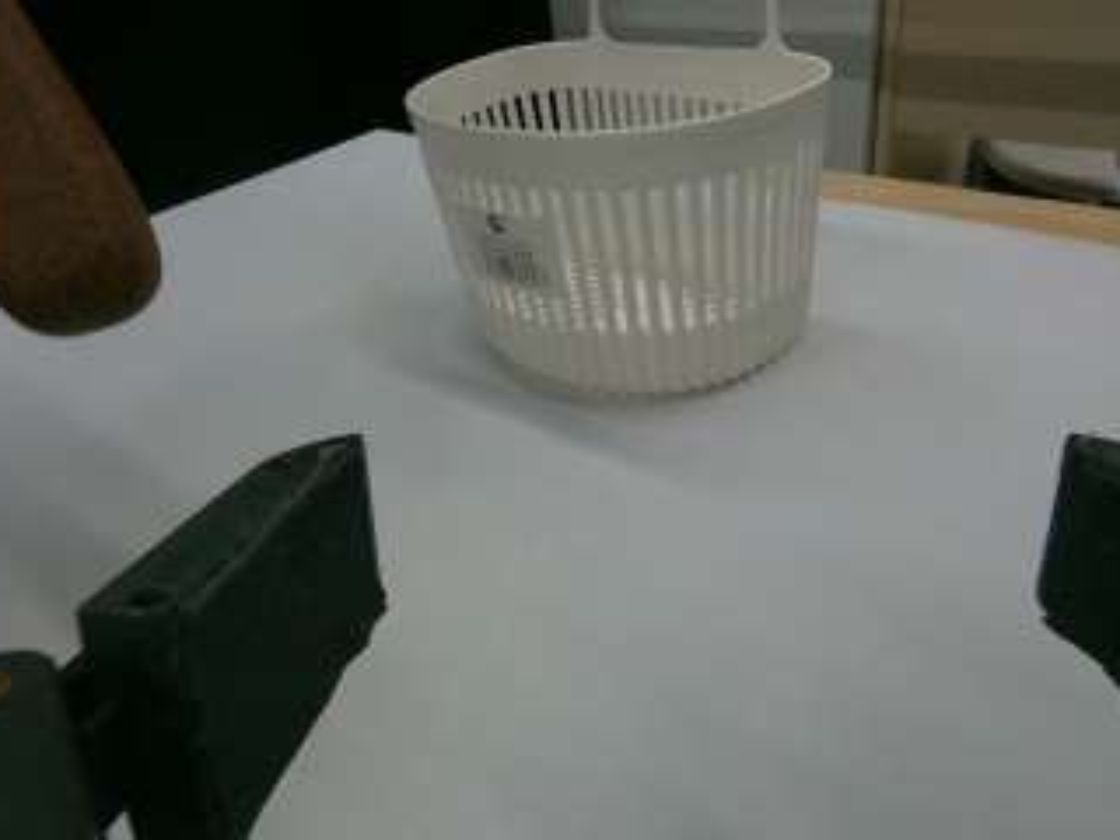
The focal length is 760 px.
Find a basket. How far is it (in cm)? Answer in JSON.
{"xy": [635, 218], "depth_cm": 24.6}
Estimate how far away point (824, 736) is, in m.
0.174
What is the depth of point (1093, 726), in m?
0.169
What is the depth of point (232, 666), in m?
0.065
